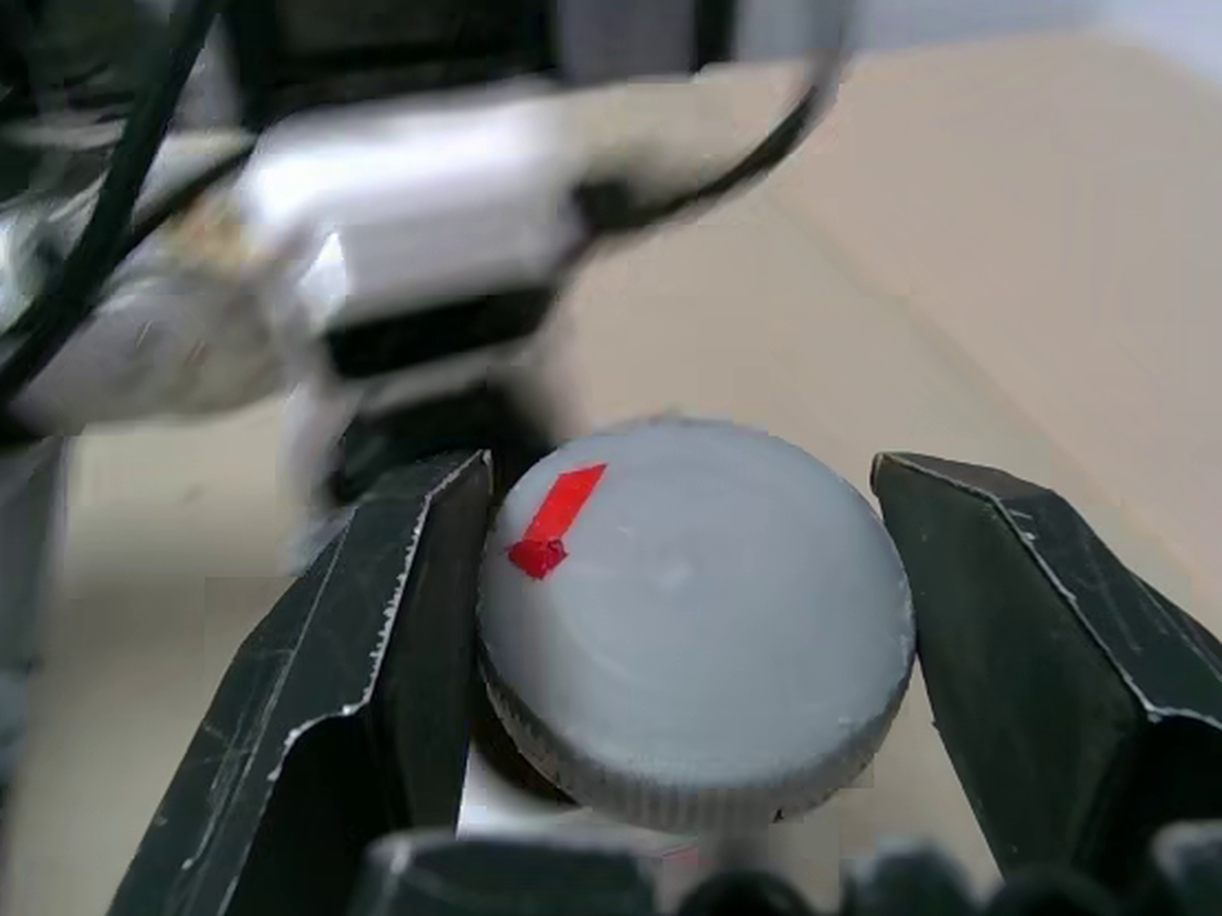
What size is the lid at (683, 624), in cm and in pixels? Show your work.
Real size ≈ 4.3 cm
Edges: (478, 624), (914, 624)
Apparent size = 914 - 478 = 436 px
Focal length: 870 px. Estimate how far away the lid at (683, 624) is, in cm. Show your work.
Depth = focal length * real size / apparent size = 870 * 4.3 / 436 = 8.6 cm
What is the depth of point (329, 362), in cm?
15.5
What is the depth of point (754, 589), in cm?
8.6
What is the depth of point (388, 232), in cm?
13.4
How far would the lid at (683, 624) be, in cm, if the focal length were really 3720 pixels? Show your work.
Depth = focal length * real size / apparent size = 3720 * 4.3 / 436 = 36.7 cm
